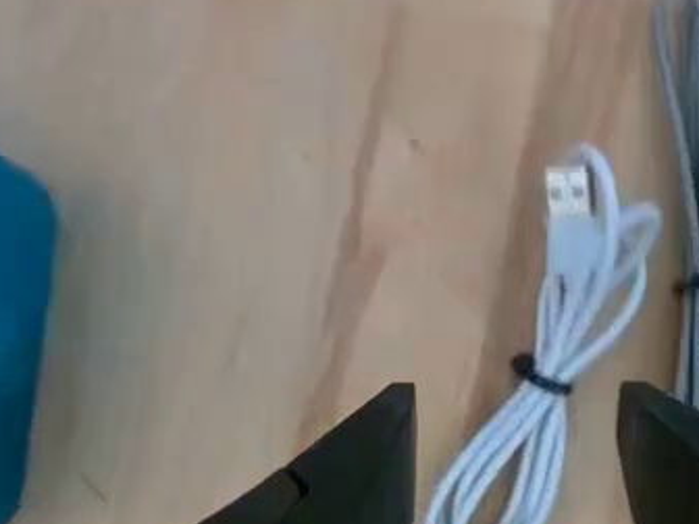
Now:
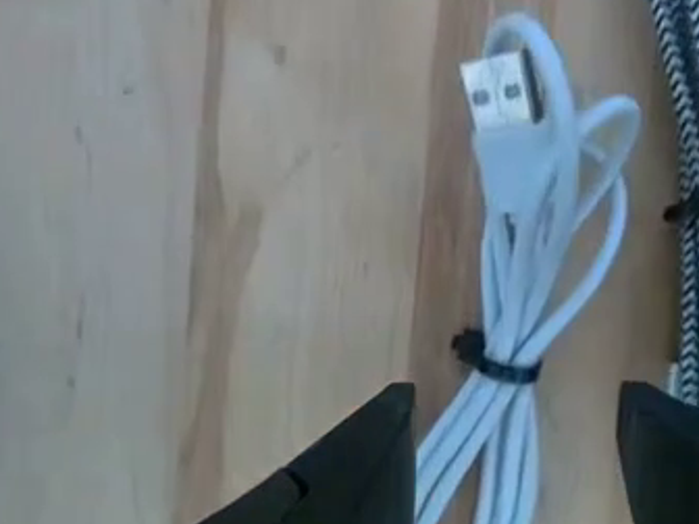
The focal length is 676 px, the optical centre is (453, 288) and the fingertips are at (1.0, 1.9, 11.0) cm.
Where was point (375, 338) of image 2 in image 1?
[455, 352]
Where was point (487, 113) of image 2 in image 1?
[559, 204]
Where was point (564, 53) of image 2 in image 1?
[615, 171]
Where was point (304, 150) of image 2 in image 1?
[422, 213]
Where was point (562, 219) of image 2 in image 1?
[601, 283]
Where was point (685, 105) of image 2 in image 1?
[694, 218]
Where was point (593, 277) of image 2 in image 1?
[618, 325]
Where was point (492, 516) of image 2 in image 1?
[525, 491]
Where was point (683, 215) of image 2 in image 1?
[685, 290]
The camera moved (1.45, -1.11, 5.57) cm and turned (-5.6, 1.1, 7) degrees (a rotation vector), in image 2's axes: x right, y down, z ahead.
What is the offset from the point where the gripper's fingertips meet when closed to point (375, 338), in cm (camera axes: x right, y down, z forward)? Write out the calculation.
Match in image 1: (455, 352)
Lens distortion: small
With the camera's turn undone = (455, 352) rotated by (5.6, -1.1, -7) degrees = (446, 286)
Parallax in x = 446 - 375 = 71 px
Pixels from centre = 446 - 453 = -7 px
Depth = (focal length * move right - pixels from centre * move ahead) / parallax = (676 * 1.45 - (-7) * 5.57) / 71 = (980.2 - (-38.99)) / 71 = 1019.19 / 71 = 14.4 cm
Right of the camera = (x - centre x) * depth / focal length = (375 - 453) * 14.4 / 676 = -1.7 cm
Down from the camera = (y - centre y) * depth / focal length = (338 - 288) * 14.4 / 676 = 1.1 cm
Offset = (right, down, depth) - fingertips = (-1.7, 1.1, 14.4) - (1.0, 1.9, 11.0) = (-2.7, -0.8, 3.4) cm
Between the fingers? no
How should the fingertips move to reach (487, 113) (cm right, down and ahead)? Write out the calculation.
Match in image 1: (559, 204)
Lens distortion: small
With the camera's turn undone = (559, 204) rotated by (5.6, -1.1, -7) degrees = (532, 125)
Parallax in x = 532 - 487 = 45 px
Pixels from centre = 532 - 453 = 79 px
Depth = (focal length * move right - pixels from centre * move ahead) / parallax = (676 * 1.45 - 79 * 5.57) / 45 = (980.2 - 440.03) / 45 = 540.17 / 45 = 12.0 cm
Right of the camera = (x - centre x) * depth / focal length = (487 - 453) * 12.0 / 676 = 0.6 cm
Down from the camera = (y - centre y) * depth / focal length = (113 - 288) * 12.0 / 676 = -3.1 cm
Offset = (right, down, depth) - fingertips = (0.6, -3.1, 12.0) - (1.0, 1.9, 11.0) = (-0.4, -5.0, 1.0) cm
Between the fingers? no
